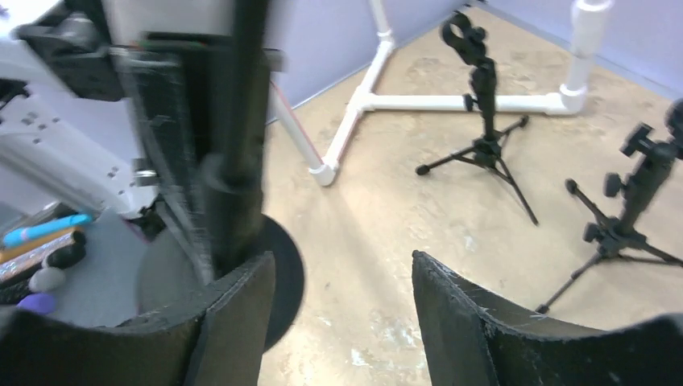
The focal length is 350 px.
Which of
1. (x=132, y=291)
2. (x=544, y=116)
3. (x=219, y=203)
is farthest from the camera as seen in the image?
(x=132, y=291)

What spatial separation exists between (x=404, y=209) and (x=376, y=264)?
0.10 meters

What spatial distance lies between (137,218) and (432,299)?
1.724 feet

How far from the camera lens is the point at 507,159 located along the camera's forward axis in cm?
53.2

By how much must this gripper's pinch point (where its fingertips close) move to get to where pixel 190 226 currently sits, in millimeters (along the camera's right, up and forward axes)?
(-79, 11, 31)

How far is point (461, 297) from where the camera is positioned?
0.09 m

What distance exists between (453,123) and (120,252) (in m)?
0.70

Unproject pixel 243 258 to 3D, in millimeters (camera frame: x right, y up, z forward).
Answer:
(-53, -31, 178)

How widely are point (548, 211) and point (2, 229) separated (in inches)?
54.31

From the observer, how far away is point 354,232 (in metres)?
0.55

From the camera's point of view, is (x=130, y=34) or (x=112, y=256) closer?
(x=130, y=34)

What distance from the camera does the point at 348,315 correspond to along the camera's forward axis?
1.570ft

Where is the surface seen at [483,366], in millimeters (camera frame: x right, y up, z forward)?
(28, -35, 72)

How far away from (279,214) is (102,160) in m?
0.28

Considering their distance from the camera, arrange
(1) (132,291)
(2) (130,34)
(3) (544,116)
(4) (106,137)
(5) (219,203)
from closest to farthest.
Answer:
(5) (219,203) < (2) (130,34) < (3) (544,116) < (1) (132,291) < (4) (106,137)

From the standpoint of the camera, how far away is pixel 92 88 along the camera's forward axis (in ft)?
0.85

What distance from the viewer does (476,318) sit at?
7.7 cm

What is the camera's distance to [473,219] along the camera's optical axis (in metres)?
0.49

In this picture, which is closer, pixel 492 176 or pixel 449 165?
pixel 492 176

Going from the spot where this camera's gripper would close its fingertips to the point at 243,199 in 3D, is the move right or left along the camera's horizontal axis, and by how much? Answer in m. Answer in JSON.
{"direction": "left", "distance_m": 0.036}

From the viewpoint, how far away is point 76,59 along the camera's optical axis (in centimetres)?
23.5

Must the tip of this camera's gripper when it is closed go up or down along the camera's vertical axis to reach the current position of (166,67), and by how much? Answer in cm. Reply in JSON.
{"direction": "up", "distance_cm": 8.3}

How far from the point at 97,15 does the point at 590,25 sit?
0.50 metres

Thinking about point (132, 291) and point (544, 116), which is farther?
point (132, 291)

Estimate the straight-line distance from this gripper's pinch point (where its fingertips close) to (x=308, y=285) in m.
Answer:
0.40

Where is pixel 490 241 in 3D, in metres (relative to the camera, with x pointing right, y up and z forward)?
(0.192, -0.059, 0.468)

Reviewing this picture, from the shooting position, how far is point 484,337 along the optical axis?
72 mm
